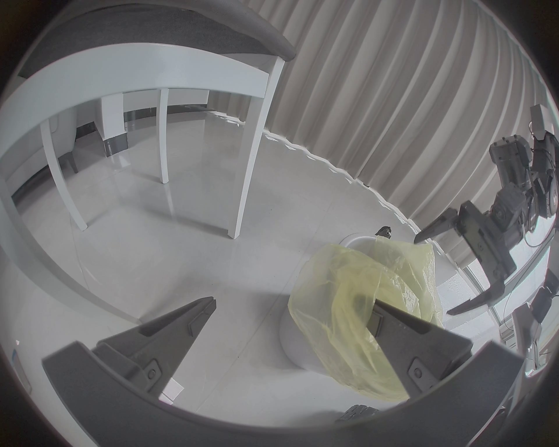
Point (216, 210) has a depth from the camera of 0.481 m.
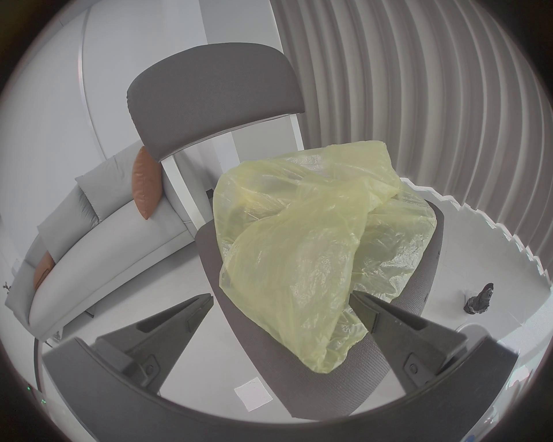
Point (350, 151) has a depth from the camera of 0.227 m.
